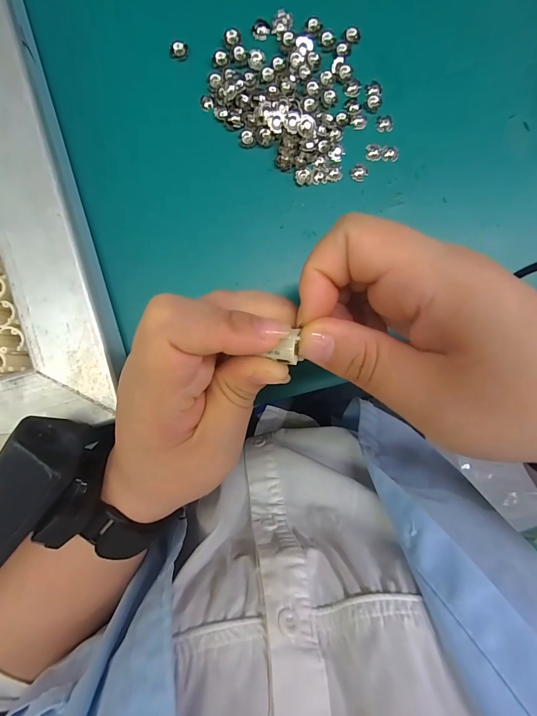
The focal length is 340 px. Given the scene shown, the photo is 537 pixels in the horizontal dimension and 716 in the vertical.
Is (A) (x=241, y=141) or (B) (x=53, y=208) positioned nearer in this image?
(B) (x=53, y=208)

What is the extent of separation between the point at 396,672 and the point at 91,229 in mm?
262

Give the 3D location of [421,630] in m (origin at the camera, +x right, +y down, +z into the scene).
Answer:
(0.068, 0.122, 0.150)

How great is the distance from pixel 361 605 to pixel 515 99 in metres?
0.302

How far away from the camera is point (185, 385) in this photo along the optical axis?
0.116 meters

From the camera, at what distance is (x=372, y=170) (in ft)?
0.671

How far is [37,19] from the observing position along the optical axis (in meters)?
0.192

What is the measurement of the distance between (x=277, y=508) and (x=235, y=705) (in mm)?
114

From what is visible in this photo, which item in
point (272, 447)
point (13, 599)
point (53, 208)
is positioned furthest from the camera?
point (272, 447)

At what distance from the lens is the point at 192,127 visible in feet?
0.662

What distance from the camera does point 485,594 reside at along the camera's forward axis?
15.3 cm

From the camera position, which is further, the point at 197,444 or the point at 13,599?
the point at 13,599

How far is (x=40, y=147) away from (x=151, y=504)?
183mm

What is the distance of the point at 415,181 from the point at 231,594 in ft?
0.843

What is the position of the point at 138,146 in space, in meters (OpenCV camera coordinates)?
(-0.078, -0.127, 0.201)

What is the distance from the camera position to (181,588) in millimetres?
178

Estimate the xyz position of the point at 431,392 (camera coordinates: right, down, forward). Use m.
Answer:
(0.053, 0.011, 0.108)

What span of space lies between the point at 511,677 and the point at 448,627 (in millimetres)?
24

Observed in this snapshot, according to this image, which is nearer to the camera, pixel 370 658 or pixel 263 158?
pixel 370 658

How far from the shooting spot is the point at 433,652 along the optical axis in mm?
144

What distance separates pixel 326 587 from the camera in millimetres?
177

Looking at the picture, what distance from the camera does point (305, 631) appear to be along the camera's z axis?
158 mm

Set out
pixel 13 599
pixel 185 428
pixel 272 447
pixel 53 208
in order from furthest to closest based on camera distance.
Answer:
pixel 272 447
pixel 13 599
pixel 53 208
pixel 185 428
